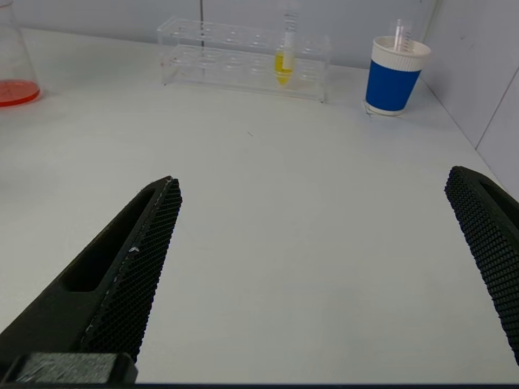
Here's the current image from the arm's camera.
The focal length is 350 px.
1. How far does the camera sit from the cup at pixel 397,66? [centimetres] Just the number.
45.6
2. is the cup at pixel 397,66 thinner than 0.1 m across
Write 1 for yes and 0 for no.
1
